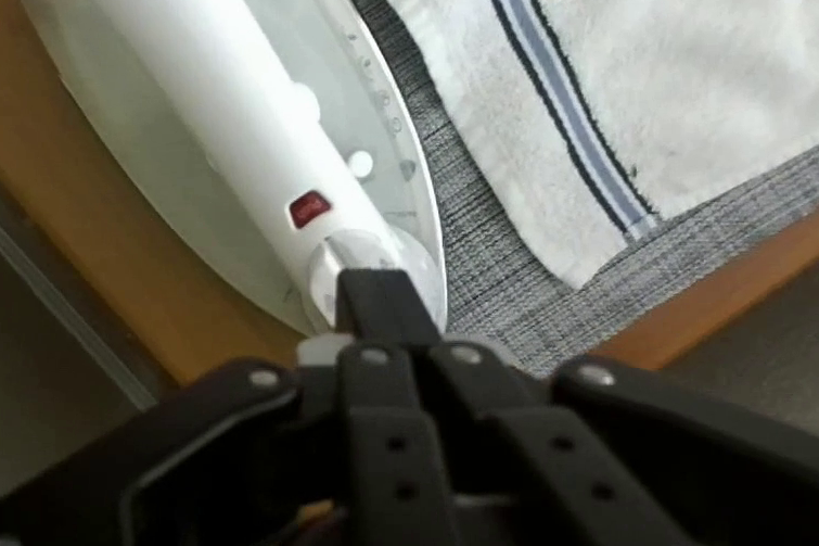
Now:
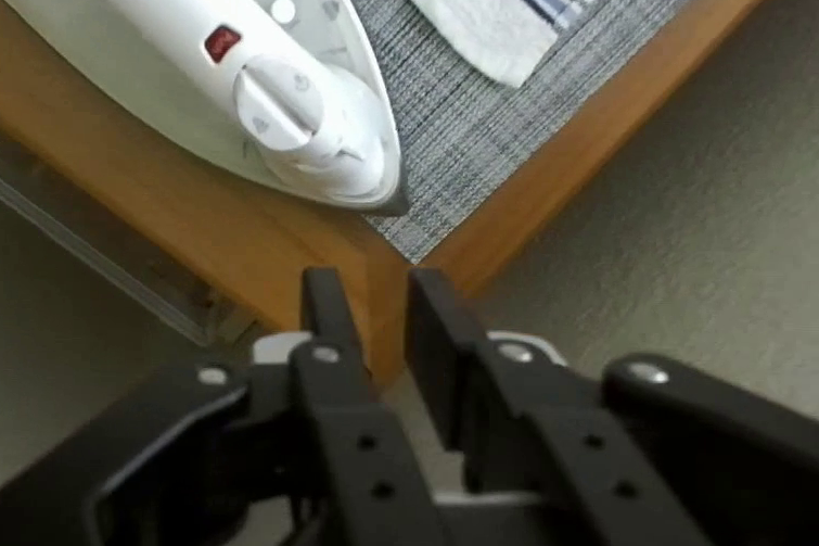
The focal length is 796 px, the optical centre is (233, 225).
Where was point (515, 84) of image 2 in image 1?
[575, 284]
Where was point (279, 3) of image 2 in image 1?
[358, 156]
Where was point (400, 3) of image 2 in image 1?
[473, 178]
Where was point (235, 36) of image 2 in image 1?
[325, 204]
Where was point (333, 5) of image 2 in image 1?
[410, 166]
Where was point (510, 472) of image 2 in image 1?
on the gripper
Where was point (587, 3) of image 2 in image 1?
[663, 219]
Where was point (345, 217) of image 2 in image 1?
hidden
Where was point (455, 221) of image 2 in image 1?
hidden
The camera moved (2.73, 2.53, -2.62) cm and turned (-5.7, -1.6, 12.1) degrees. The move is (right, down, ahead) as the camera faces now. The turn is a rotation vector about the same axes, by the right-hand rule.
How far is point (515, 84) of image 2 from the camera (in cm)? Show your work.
Same point in image 1: (575, 284)
Lens distortion: small
Without the rotation = (575, 284) rotated by (5.7, 1.6, -12.1) degrees = (599, 129)
Disparity in x = 599 - 515 = 84 px
Pixels from centre = 599 - 233 = 366 px
Depth = (focal length * move right - pixels from centre * move ahead) / disparity = (796 * 2.73 - 366 * (-2.62)) / 84 = (2173.08 - (-958.92)) / 84 = 3132 / 84 = 37.3 cm
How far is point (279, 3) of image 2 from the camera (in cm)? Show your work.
Same point in image 1: (358, 156)
Lens distortion: small
Without the rotation = (358, 156) rotated by (5.7, 1.6, -12.1) degrees = (357, 48)
Disparity in x = 357 - 279 = 78 px
Pixels from centre = 357 - 233 = 124 px
Depth = (focal length * move right - pixels from centre * move ahead) / disparity = (796 * 2.73 - 124 * (-2.62)) / 78 = (2173.08 - (-324.88)) / 78 = 2497.96 / 78 = 32.0 cm
